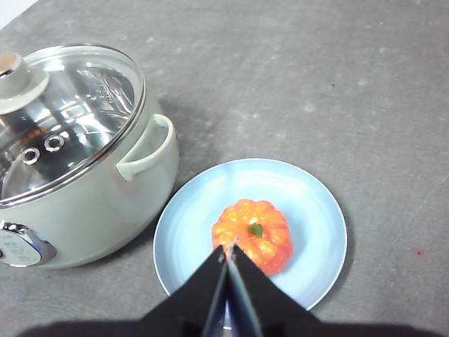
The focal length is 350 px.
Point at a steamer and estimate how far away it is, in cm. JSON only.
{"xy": [89, 203], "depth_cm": 31.8}
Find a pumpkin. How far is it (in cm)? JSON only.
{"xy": [253, 233], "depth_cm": 32.2}
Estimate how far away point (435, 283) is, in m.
0.324
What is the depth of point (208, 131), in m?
0.499
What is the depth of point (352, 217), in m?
0.379
